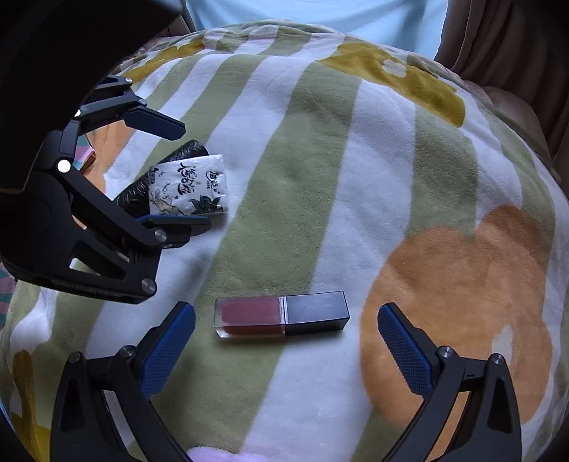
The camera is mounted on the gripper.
Report the point-to-point distance between point (198, 315) and the lip gloss tube located at (281, 316). Answer: approx. 5.8 centimetres
Find out if the lip gloss tube located at (281, 316) is farther than 30 centimetres from the camera Answer: no
Measure point (314, 275) to point (201, 139), straight line. Answer: approx. 18.5 centimetres
Camera distance of point (314, 275)? Answer: approx. 15.0 centimetres
Need depth of point (201, 139) from the camera. Answer: approx. 20.6 centimetres
Can you tell how far point (281, 130) is from the camera? Answer: approx. 19.5 centimetres
How far does point (382, 233) lie from the point of view of this shot? Answer: approx. 15.6 centimetres
Point (198, 315) is how far from the camera? Answer: approx. 13.4 centimetres
